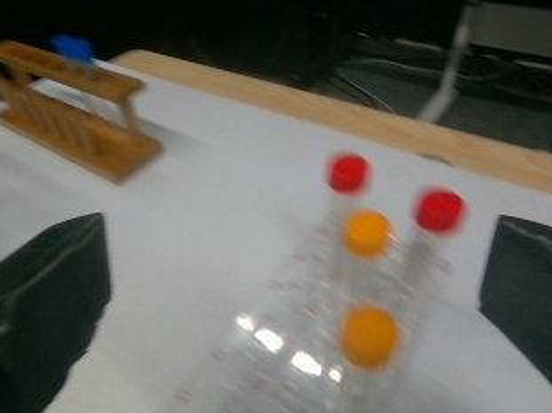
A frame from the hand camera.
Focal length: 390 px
In this image, which is closer: the blue cap at pixel x=71, y=46 or the point at x=206, y=103?
Answer: the blue cap at pixel x=71, y=46
Which of the point at x=496, y=286 and the point at x=201, y=178 is at the greater distance from the camera?
Answer: the point at x=201, y=178
The point at x=536, y=339 or the point at x=178, y=303: which one is farther away from the camera?
Answer: the point at x=178, y=303
How far away does the point at x=467, y=23 sit from the point where this was shot, in centimeters?
Answer: 143 cm
